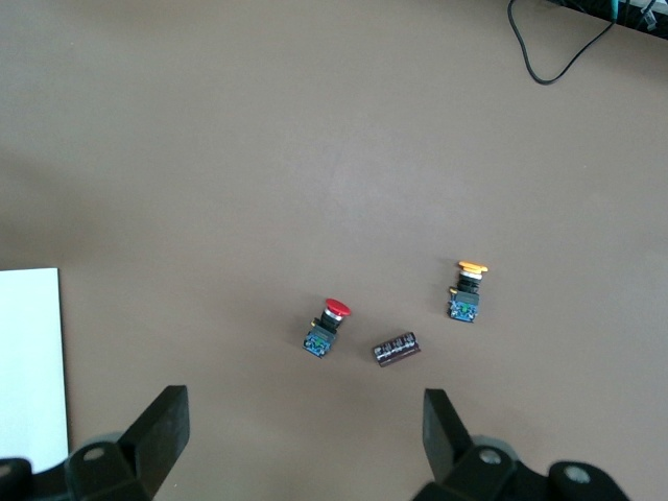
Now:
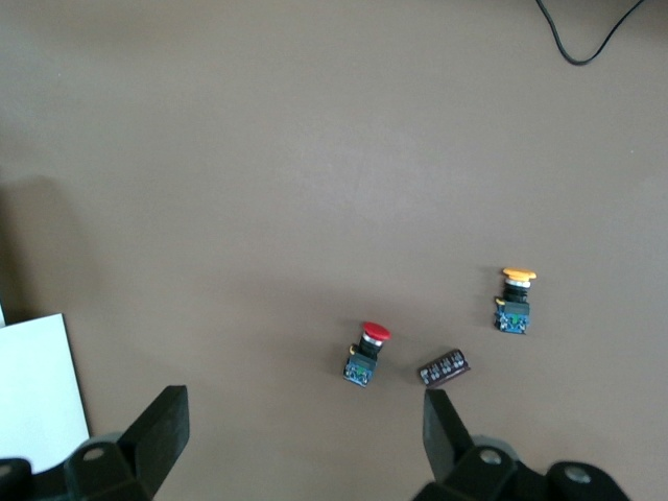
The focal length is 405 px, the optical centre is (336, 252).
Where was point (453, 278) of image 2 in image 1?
[413, 265]
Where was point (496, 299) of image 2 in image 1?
[450, 288]
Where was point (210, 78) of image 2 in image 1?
[210, 61]
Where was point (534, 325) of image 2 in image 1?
[482, 314]
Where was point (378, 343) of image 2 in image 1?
[338, 318]
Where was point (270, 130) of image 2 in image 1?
[260, 114]
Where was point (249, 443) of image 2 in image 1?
[210, 401]
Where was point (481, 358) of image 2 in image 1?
[431, 342]
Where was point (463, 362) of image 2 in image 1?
[414, 343]
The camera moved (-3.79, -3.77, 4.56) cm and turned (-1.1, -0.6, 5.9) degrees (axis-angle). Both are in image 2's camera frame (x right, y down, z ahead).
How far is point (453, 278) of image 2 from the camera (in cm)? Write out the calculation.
Match in image 1: (413, 265)
Lens distortion: small
Without the rotation = (413, 265) rotated by (1.1, 0.6, -5.9) degrees = (418, 249)
Shift in x = 418 - 453 = -35 px
Pixels from centre = 418 - 336 = 82 px
Depth = (focal length * move right - pixels from centre * move ahead) / shift = (405 * (-3.79) - 82 * 4.56) / (-35) = (-1534.95 - 373.92) / (-35) = -1908.87 / (-35) = 54.5 cm
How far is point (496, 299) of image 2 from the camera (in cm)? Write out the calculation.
Match in image 1: (450, 288)
Lens distortion: small
Without the rotation = (450, 288) rotated by (1.1, 0.6, -5.9) degrees = (457, 268)
Shift in x = 457 - 496 = -39 px
Pixels from centre = 457 - 336 = 121 px
Depth = (focal length * move right - pixels from centre * move ahead) / shift = (405 * (-3.79) - 121 * 4.56) / (-39) = (-1534.95 - 551.76) / (-39) = -2086.71 / (-39) = 53.5 cm
